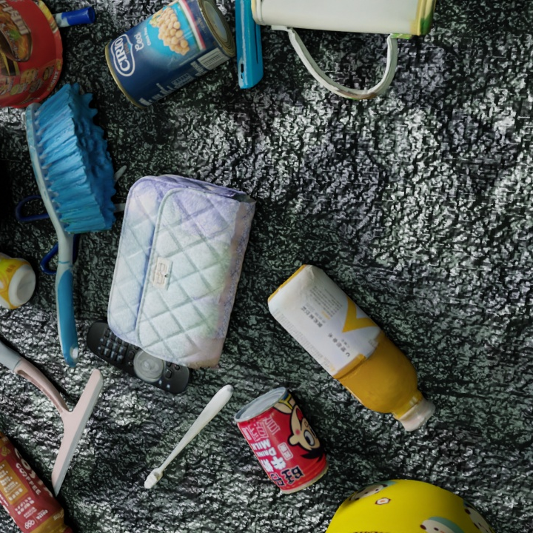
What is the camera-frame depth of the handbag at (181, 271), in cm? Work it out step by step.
Opposite edges: (196, 179), (156, 357)
True size parallel to the image plane ≈ 19.4 cm
Apparent size = sqrt((196 - 156)^2 + (357 - 179)^2) = 182 px
Focal length ≈ 680 px
Distance = focal length * true size / apparent size = 680 * 19.4 / 182 = 72.5 cm
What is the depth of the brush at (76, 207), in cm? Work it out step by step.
Opposite edges: (35, 103), (76, 362)
True size parallel to the image plane ≈ 29.7 cm
Apparent size = sqrt((76 - 35)^2 + (362 - 103)^2) = 262 px
Distance = focal length * true size / apparent size = 680 * 29.7 / 262 = 77.1 cm
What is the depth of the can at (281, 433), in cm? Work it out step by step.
Opposite edges: (258, 397), (310, 485)
True size parallel to the image plane ≈ 11.0 cm
Apparent size = sqrt((310 - 258)^2 + (485 - 397)^2) = 102 px
Distance = focal length * true size / apparent size = 680 * 11.0 / 102 = 73.3 cm
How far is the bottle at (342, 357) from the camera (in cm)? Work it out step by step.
Opposite edges: (285, 280), (426, 421)
True size parallel to the image plane ≈ 19.8 cm
Apparent size = sqrt((426 - 285)^2 + (421 - 280)^2) = 199 px
Distance = focal length * true size / apparent size = 680 * 19.8 / 199 = 67.7 cm
